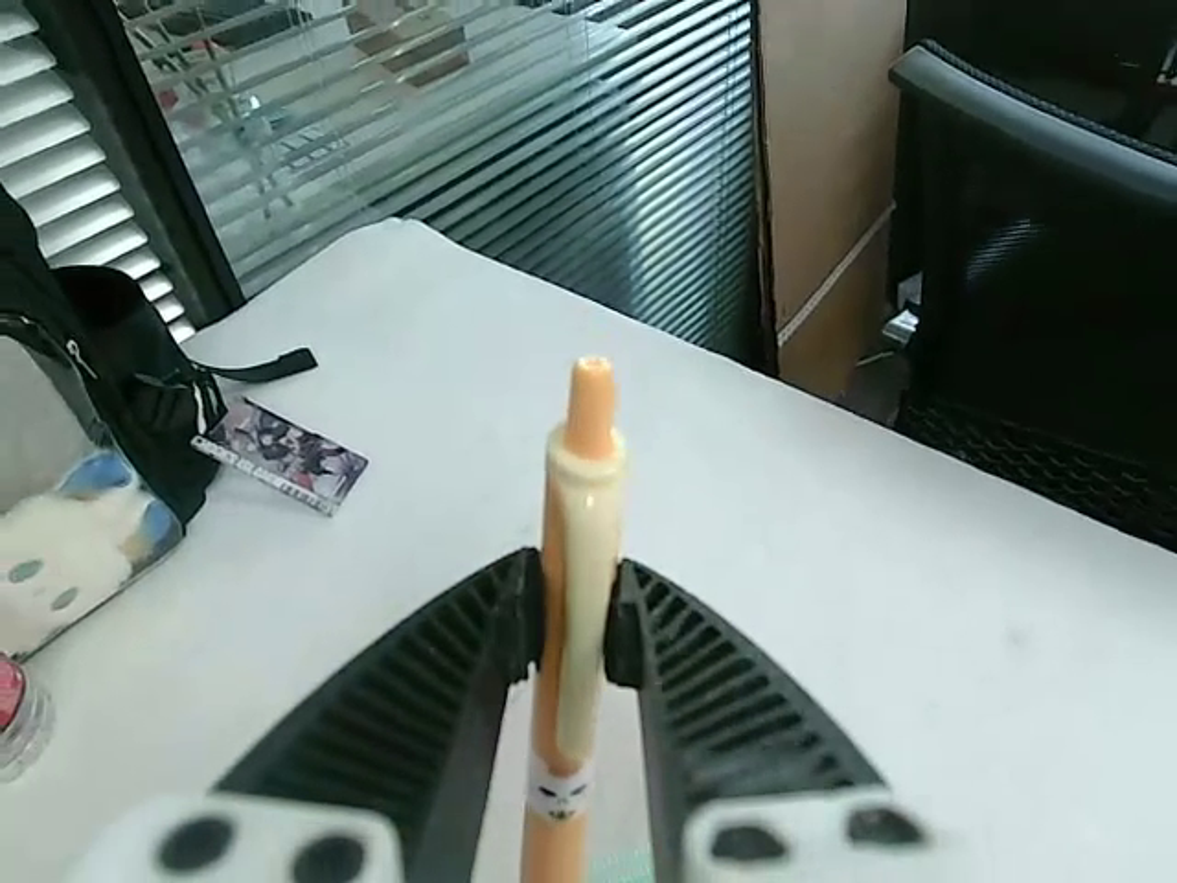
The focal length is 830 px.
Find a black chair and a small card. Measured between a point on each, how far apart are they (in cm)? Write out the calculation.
Black chair: at (1049, 297), depth ≈ 56.1 cm
Small card: at (282, 451), depth ≈ 53.9 cm
Offset in the image plane ≈ 51.9 cm
Depth offset = 56.1 - 53.9 = 2.2 cm
Total distance = √(offset in the image plane² + depth offset²) = √(51.9² + 2.2²) = 51.9 cm
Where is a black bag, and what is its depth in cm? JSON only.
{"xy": [92, 368], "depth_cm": 44.8}
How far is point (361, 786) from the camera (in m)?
0.084
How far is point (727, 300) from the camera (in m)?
1.426
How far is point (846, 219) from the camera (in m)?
1.452
